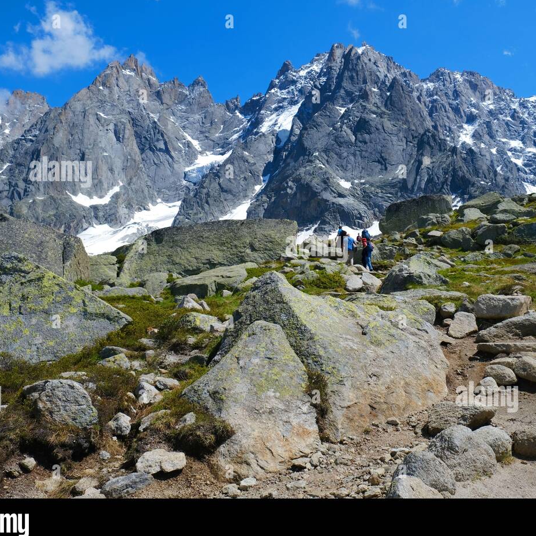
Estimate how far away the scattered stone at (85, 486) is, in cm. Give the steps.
Edges: (71, 493), (96, 478)
Physical size ≈ 42.1 cm
Size in the image = √((96 − 71)² + (493 − 478)²) = 29 px
Focal length ≈ 480 px
Depth = focal length × physical size ÷ size in the image = 480 × 42.1 ÷ 29 = 696.8 cm
